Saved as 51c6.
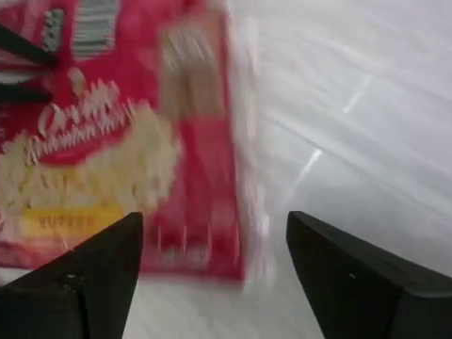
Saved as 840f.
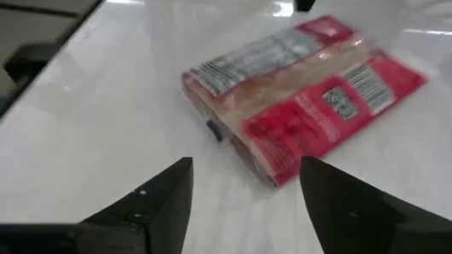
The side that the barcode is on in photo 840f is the right.
